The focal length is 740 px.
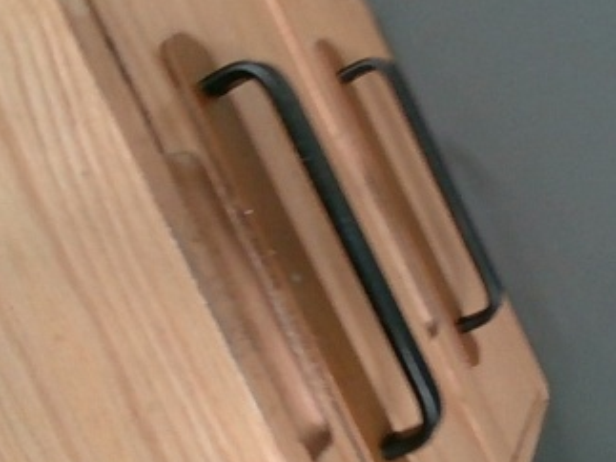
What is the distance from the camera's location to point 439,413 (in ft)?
0.935

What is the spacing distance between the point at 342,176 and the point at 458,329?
125mm

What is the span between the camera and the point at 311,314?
28.7cm

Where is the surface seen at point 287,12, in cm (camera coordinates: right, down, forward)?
(-1.0, -11.4, 38.9)

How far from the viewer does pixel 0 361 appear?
277 mm

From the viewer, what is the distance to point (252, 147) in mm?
298

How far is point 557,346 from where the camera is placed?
0.545 m

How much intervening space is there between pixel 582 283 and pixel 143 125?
38.7 cm

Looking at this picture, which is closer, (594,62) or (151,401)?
(151,401)

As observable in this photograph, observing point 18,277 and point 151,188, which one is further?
point 18,277

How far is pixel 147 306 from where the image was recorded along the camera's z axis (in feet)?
0.801

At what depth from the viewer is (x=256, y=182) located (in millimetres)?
290

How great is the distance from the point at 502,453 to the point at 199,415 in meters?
0.232

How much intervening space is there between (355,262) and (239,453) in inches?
3.25

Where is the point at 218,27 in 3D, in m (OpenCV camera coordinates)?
(-0.037, -0.086, 0.316)

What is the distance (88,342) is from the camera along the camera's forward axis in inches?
10.13

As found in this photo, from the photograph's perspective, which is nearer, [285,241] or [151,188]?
[151,188]

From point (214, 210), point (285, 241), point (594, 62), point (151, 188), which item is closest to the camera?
point (151, 188)

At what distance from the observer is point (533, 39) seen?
0.507 m

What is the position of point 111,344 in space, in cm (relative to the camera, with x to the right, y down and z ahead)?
(-6.6, 3.8, 25.4)

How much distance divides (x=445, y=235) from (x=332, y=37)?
14.0 centimetres

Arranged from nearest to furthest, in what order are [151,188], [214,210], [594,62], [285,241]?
[151,188], [214,210], [285,241], [594,62]

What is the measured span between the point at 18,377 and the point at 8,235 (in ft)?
0.174
